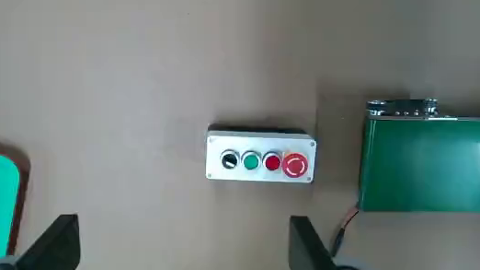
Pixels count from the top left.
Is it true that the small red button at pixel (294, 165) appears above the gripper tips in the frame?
Yes.
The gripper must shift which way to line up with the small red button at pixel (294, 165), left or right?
Right, I think.
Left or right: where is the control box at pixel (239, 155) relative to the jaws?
That's right.
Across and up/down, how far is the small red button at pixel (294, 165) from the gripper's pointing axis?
Go 13.7 cm to the right and 8.9 cm down.
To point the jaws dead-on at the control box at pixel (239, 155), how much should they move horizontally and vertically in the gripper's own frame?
Aligning the claw with the control box at pixel (239, 155) in the tool frame takes 5.4 cm to the right and 7.7 cm down.
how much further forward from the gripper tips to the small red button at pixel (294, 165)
38.1 cm more.
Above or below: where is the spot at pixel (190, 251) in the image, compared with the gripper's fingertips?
In the image, the spot at pixel (190, 251) is below the gripper's fingertips.
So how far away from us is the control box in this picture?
The control box sits about 55.6 cm away.
